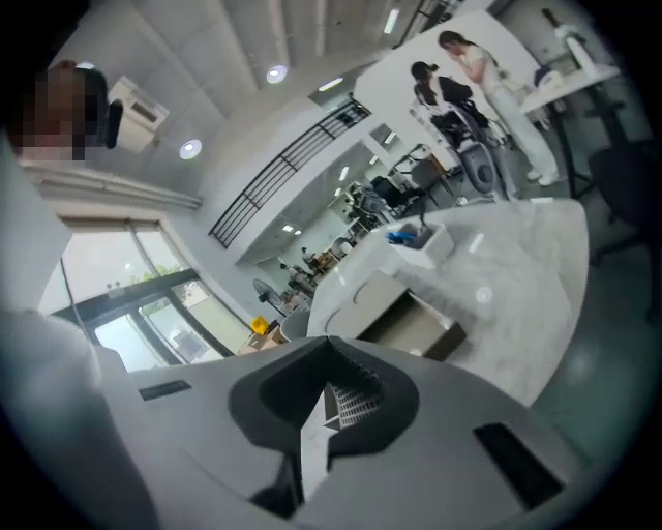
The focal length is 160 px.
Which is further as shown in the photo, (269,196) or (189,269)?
(269,196)

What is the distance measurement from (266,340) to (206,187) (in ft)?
15.734

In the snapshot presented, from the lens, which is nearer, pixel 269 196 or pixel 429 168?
pixel 429 168

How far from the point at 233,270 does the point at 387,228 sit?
4.142 meters

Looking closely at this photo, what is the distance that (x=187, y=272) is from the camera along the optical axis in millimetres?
2609

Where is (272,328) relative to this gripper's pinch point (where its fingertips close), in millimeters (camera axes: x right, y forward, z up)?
(-1210, 2847, -1354)

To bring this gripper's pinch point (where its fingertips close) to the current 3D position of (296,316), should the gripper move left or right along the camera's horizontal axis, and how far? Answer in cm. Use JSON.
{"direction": "left", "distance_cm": 20.6}

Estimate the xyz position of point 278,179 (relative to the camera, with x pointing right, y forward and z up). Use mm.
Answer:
(-1489, 3984, 2313)

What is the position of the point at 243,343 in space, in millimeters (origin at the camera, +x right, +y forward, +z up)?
(-1765, 2664, -1658)

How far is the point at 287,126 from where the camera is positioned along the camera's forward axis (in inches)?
146.66

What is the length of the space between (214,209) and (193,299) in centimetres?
288.3

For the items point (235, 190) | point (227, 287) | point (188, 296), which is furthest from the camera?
point (235, 190)

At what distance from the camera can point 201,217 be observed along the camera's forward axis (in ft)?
12.939

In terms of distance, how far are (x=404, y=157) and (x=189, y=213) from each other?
6.232 meters

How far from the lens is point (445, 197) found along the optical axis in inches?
93.40

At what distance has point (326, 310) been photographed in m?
0.644

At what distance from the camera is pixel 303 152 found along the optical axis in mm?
3896

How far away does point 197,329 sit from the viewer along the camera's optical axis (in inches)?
78.96

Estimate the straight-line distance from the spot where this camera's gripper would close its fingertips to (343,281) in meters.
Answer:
0.679

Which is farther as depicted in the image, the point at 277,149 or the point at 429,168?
the point at 277,149

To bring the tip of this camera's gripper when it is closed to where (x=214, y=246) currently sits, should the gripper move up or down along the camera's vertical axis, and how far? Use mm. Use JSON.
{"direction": "up", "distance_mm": 446}

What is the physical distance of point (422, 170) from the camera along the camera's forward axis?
2.022 m

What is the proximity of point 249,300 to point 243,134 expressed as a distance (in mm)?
4958

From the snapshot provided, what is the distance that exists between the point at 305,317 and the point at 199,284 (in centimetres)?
338.2

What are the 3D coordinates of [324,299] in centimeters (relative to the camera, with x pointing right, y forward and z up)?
(-3.6, 78.7, -20.1)

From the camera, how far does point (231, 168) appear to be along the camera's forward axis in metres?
3.793

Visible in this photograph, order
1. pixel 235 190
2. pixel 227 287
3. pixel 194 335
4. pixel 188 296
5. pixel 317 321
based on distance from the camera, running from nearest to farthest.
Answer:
1. pixel 317 321
2. pixel 194 335
3. pixel 188 296
4. pixel 227 287
5. pixel 235 190
